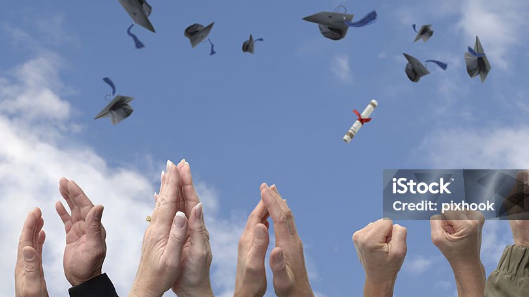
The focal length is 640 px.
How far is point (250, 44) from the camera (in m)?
9.656
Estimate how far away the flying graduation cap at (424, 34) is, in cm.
902.3
